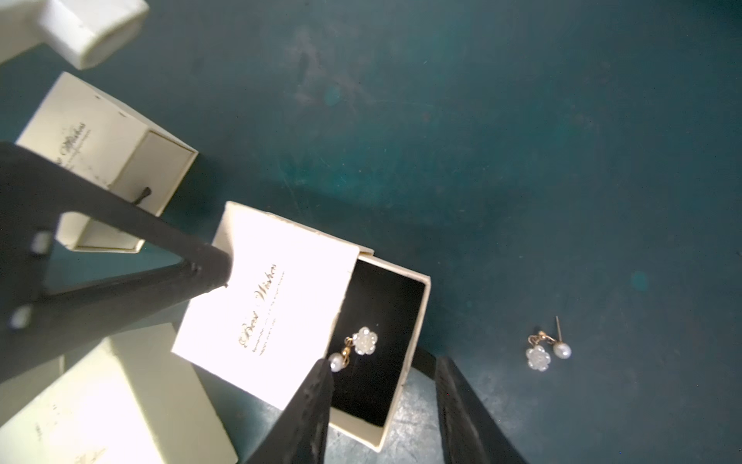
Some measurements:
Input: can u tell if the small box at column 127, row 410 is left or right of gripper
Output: Left.
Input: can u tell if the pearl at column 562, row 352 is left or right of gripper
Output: Right.
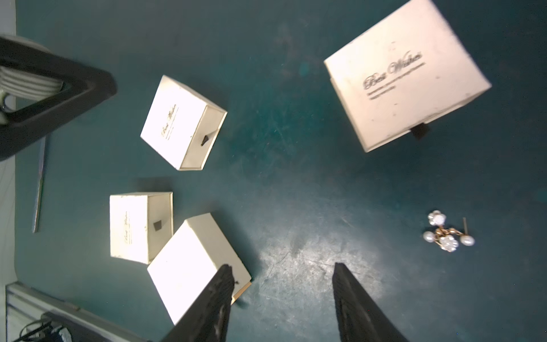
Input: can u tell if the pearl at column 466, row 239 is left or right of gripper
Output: Right.
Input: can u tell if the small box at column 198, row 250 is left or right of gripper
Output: Left.
